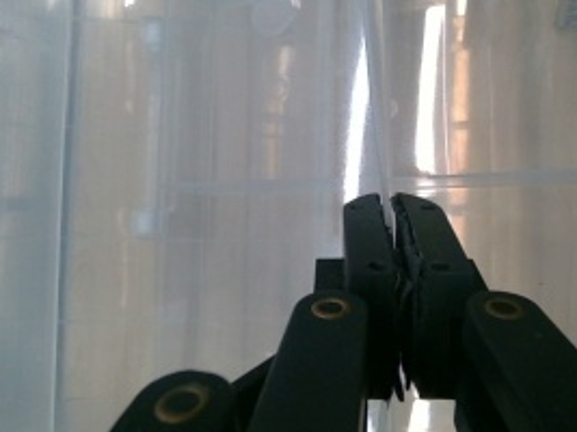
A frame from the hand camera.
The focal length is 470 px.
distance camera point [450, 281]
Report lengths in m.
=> ~0.077 meters
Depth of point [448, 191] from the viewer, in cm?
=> ~27.0 centimeters
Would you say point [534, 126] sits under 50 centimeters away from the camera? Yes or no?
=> Yes
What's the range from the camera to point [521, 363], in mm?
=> ~58 millimeters
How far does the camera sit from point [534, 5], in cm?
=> ~25.8 centimeters
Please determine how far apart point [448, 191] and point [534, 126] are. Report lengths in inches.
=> ~2.4 inches
